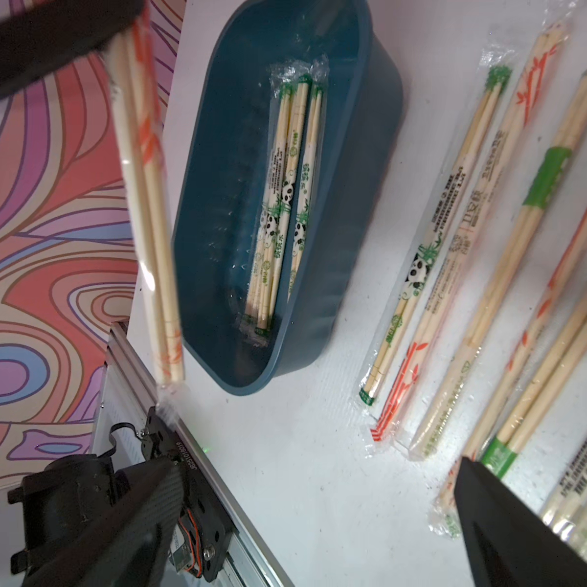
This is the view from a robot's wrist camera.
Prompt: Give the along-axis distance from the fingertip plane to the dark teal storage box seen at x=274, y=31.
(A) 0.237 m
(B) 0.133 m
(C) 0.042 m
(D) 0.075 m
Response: (A) 0.237 m

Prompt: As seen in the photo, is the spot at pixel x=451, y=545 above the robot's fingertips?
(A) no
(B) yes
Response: (A) no

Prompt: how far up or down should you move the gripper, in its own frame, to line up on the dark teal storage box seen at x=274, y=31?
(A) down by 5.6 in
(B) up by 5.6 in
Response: (B) up by 5.6 in

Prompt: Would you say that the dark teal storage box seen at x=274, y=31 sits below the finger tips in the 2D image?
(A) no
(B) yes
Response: (A) no

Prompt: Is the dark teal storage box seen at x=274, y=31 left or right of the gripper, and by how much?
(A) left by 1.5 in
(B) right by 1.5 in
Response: (A) left by 1.5 in

